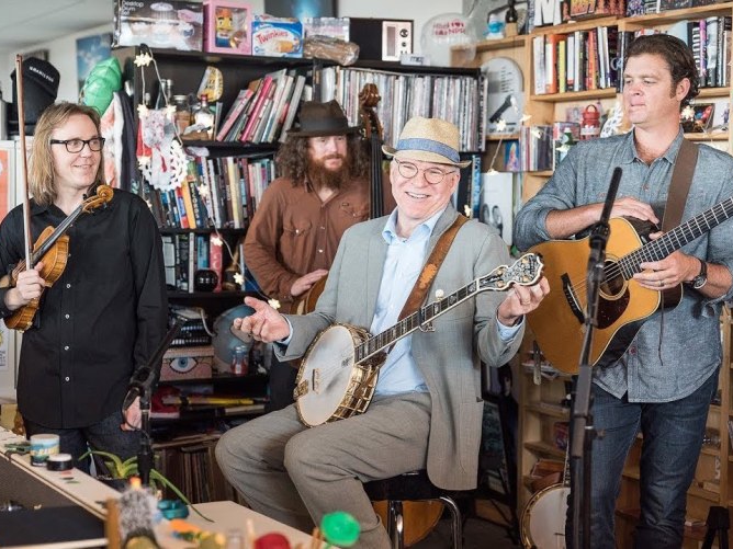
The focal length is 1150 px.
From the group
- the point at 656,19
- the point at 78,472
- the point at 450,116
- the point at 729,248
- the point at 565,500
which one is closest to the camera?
the point at 78,472

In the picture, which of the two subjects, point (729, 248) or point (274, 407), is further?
point (274, 407)

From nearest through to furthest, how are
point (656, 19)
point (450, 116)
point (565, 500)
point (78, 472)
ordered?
point (78, 472)
point (565, 500)
point (656, 19)
point (450, 116)

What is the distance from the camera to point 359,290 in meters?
3.43

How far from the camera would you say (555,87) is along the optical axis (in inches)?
194

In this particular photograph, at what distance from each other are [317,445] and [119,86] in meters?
2.39

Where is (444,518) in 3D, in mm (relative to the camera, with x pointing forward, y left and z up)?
(4968, -339, -1058)

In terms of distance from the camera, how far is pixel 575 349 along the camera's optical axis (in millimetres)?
3306

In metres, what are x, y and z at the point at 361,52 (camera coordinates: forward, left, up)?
(5.27, 0.02, 1.02)

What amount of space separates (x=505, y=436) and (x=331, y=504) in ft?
6.75

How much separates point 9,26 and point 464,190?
21.7 ft

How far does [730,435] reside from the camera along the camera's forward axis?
4155mm

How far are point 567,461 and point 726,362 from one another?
0.91 meters

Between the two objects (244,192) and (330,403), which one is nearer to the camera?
(330,403)

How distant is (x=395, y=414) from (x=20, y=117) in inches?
51.3

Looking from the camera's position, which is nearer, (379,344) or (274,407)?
(379,344)

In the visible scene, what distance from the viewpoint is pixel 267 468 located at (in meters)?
3.33

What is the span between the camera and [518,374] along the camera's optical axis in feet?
16.6

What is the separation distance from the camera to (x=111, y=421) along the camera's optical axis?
330cm

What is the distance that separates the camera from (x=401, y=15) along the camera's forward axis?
233 inches

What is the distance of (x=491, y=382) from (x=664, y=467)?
6.33 ft

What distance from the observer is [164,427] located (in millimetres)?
4919

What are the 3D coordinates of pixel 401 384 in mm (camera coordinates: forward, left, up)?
(3293, -99, -314)
